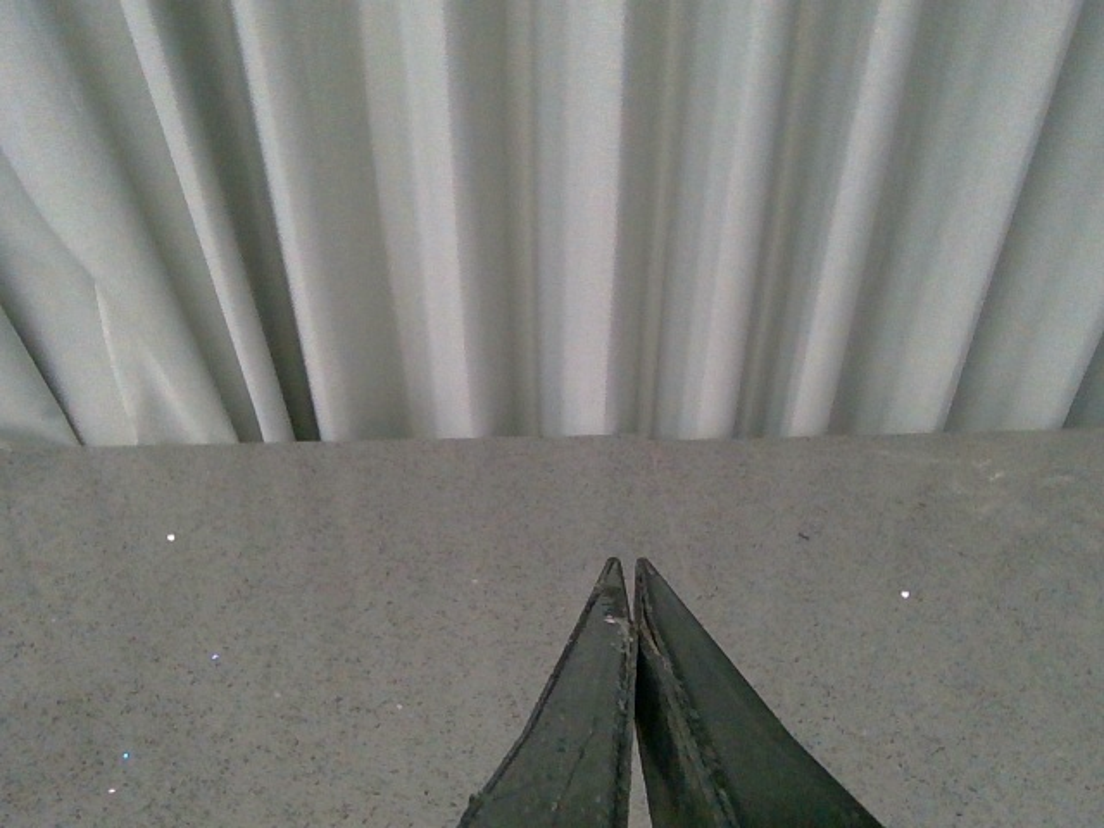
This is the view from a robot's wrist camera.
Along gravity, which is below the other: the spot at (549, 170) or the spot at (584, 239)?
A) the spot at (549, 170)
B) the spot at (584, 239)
B)
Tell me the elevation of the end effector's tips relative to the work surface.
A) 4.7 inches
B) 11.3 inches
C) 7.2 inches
B)
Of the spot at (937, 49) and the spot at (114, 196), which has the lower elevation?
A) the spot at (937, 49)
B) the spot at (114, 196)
B)
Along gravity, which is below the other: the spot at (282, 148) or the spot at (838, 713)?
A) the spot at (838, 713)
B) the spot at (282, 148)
A)
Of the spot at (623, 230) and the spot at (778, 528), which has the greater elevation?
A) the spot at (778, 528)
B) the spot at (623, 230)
B)
